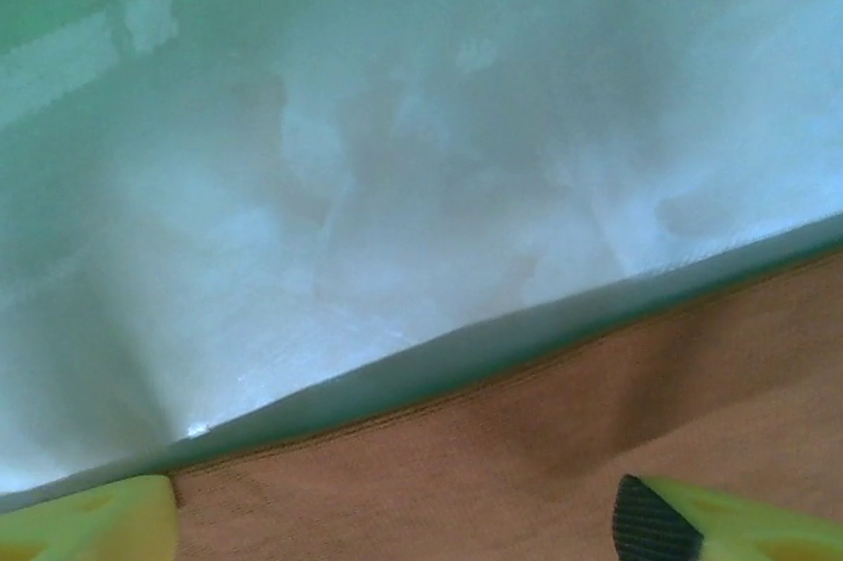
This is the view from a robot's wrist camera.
what's the in-plane offset to the brown fabric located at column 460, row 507 from the tool tip's line
Use a full sentence.
The horizontal and vertical correction to target the brown fabric is 1.2 cm to the right and 0.7 cm down.

